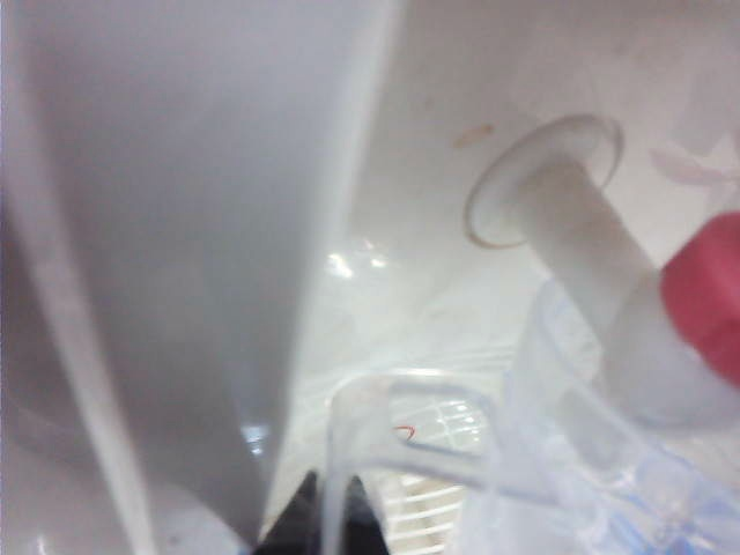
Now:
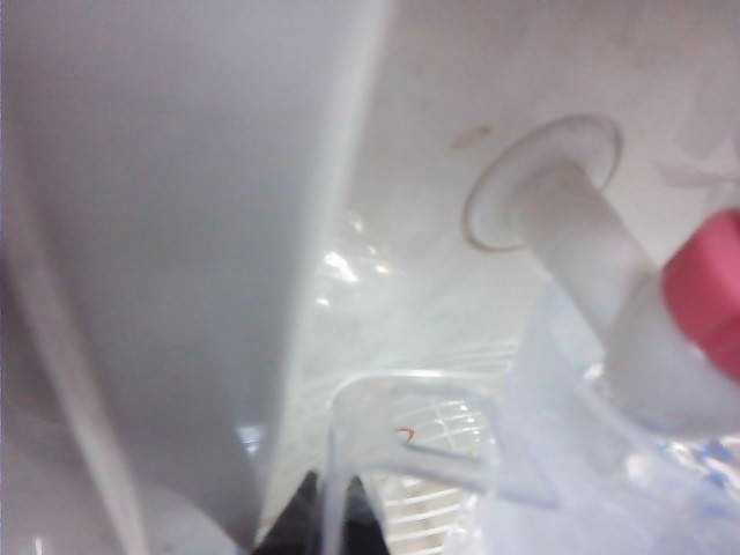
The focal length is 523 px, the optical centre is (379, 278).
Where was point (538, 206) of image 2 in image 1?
[539, 204]
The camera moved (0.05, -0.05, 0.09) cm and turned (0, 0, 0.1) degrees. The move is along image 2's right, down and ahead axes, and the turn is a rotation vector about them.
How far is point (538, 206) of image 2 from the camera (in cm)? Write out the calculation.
In image 1: (539, 204)
Lens distortion: small
Corrected for the turn = (539, 204) rotated by (0, 0, -0.1) degrees = (539, 204)
Parallax in y = 204 - 206 = -2 px, too small to triangulate
Estimated depth: about 9.5 cm
